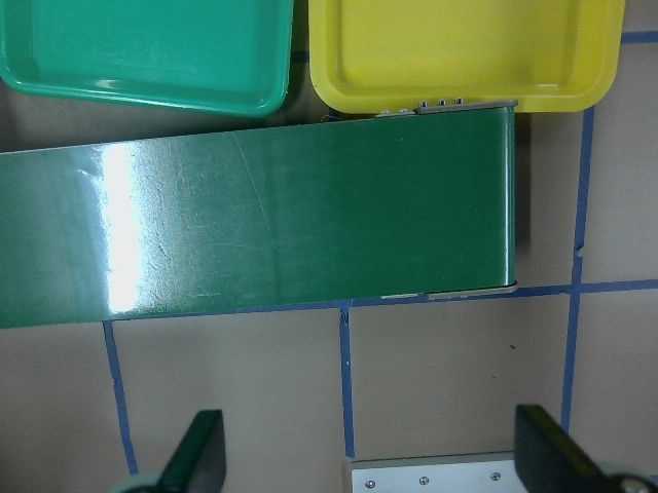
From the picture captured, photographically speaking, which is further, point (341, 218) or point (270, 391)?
point (270, 391)

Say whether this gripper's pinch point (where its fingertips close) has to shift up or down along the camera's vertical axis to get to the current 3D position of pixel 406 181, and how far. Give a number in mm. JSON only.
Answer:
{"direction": "up", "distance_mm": 111}

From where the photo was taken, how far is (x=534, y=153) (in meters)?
0.452

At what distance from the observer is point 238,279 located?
0.406 metres

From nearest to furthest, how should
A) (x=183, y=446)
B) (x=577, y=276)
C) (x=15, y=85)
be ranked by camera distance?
1. (x=183, y=446)
2. (x=15, y=85)
3. (x=577, y=276)

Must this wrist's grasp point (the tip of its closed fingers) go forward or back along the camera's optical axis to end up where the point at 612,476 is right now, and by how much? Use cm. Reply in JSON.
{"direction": "back", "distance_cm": 5.6}

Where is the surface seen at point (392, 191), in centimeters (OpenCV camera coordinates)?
(5.0, -4.5, 39.1)

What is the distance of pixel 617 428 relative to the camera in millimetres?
529

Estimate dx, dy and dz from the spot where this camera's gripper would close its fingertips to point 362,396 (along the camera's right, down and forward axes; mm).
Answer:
(22, 104, 354)

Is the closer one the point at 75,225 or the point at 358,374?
the point at 75,225

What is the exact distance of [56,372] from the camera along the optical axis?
50.4 centimetres

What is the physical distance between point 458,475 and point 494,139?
372 mm

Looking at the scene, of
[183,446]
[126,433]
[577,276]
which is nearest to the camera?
[183,446]

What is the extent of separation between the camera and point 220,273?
40.4cm

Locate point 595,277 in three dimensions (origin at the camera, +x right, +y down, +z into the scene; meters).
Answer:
(0.268, 0.032, 0.484)

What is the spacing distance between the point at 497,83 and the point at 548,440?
0.382 m

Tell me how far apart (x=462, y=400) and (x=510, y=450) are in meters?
0.087

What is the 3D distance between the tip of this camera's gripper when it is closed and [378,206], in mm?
252

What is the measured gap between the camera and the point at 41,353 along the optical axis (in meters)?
0.498

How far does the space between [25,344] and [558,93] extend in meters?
0.574

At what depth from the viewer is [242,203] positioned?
39.2 centimetres

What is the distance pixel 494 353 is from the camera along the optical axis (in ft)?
1.652

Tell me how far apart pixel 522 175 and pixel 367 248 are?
0.177 meters

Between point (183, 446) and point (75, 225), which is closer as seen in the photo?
point (183, 446)

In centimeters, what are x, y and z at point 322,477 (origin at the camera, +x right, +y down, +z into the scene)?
(-1.0, 26.0, 54.0)

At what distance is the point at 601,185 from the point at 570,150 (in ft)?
0.159

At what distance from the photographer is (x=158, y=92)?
41.8 centimetres
